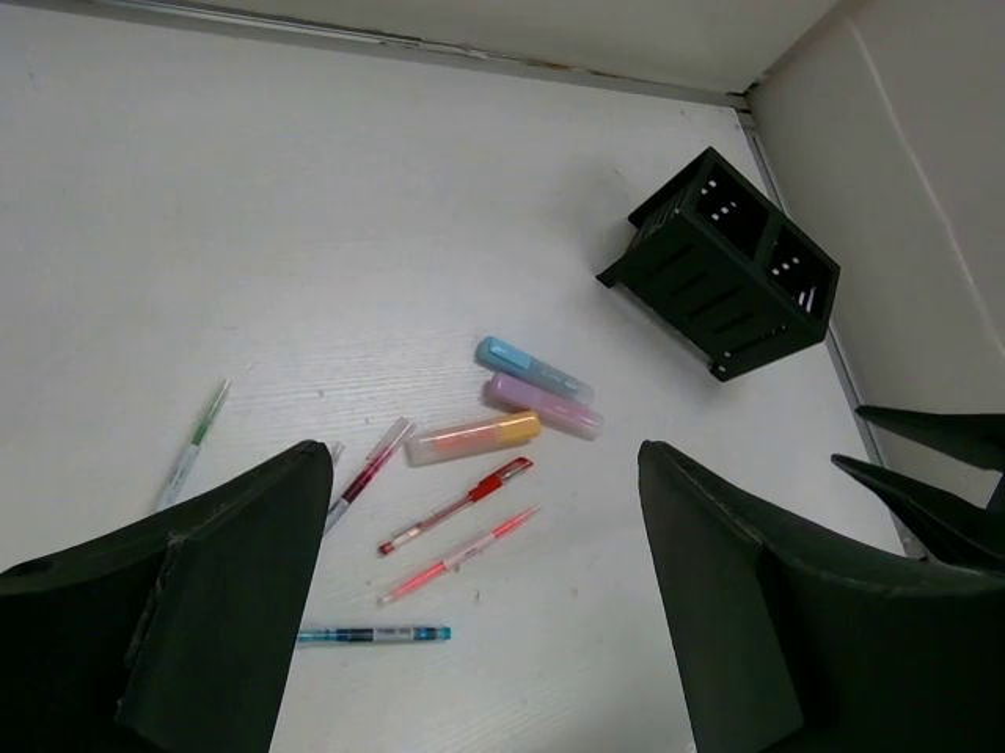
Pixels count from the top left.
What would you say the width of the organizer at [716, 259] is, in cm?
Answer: Approximately 14.7 cm.
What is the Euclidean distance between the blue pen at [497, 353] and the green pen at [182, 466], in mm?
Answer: Approximately 259 mm.
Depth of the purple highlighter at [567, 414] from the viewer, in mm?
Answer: Approximately 562 mm.
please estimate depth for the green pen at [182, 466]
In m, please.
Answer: Approximately 0.414 m.
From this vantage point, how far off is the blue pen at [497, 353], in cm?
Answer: Approximately 53.9 cm.
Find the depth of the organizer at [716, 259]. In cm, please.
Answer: Approximately 55.3 cm.
